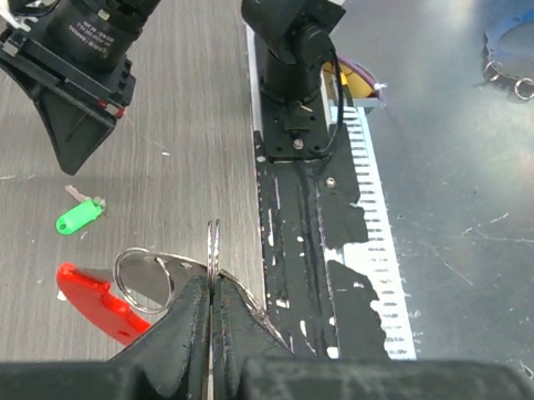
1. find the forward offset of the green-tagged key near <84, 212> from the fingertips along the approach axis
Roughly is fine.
About 0.24 m
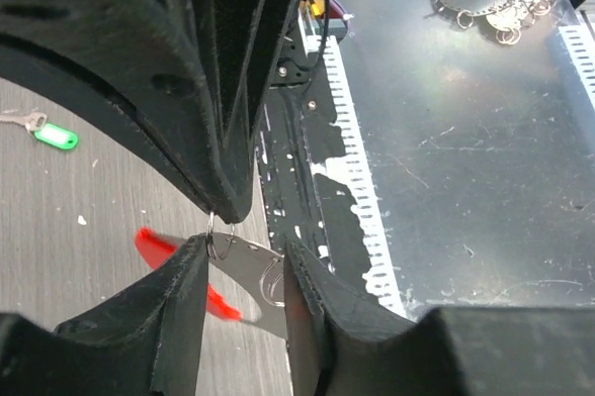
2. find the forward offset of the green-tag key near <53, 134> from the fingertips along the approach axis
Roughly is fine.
About 0.27 m
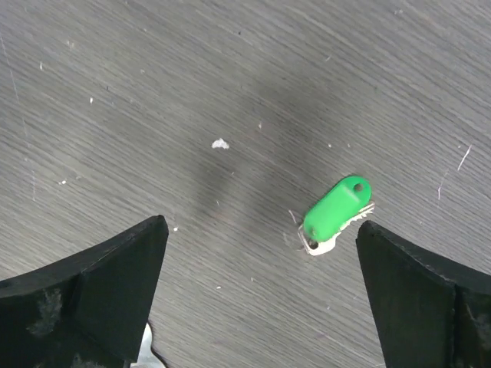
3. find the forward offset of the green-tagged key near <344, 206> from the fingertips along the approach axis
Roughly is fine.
About 0.04 m
